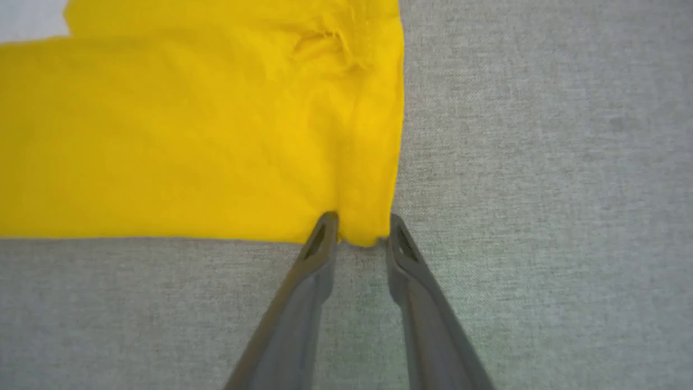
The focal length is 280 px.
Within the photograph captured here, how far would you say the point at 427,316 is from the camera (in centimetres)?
6.1

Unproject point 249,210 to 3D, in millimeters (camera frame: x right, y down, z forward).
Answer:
(-35, 6, 103)

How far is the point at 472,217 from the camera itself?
0.327 ft

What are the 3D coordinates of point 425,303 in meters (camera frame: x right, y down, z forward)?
(0.019, 0.025, 0.064)

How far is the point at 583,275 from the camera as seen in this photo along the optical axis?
0.316 ft

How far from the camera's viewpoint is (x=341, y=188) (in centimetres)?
9.8

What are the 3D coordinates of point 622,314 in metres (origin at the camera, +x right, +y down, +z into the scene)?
(0.100, 0.043, 0.095)

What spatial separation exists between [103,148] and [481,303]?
15.3 centimetres

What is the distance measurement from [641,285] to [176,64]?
0.632 ft

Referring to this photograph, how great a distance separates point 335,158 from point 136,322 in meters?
0.100

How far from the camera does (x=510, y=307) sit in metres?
0.097

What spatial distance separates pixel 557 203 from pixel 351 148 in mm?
77

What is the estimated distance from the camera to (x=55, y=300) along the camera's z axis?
109mm

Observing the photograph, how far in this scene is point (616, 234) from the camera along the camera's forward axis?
9.7 centimetres

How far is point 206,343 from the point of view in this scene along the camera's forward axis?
0.103 meters

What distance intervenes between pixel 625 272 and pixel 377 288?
0.091 metres

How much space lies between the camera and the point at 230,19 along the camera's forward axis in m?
0.106

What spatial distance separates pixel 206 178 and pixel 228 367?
0.071m
